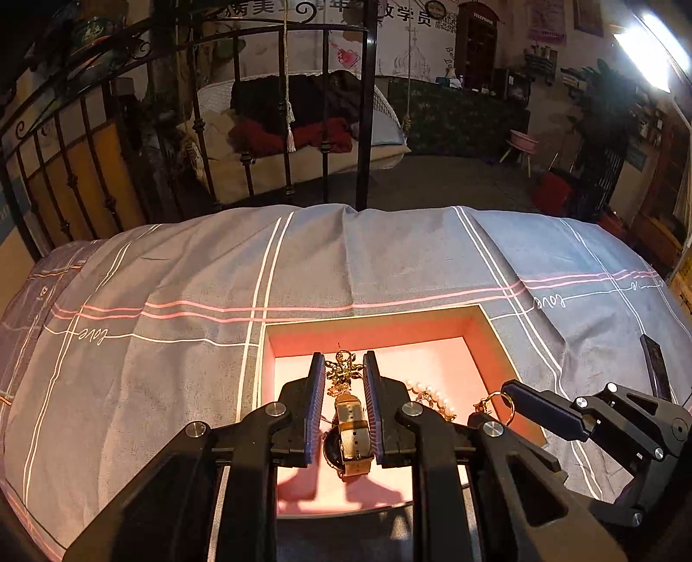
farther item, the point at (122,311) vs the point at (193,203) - The point at (193,203).
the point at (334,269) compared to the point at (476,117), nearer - The point at (334,269).
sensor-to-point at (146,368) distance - 20.7 cm.
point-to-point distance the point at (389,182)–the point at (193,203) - 122.5 cm.
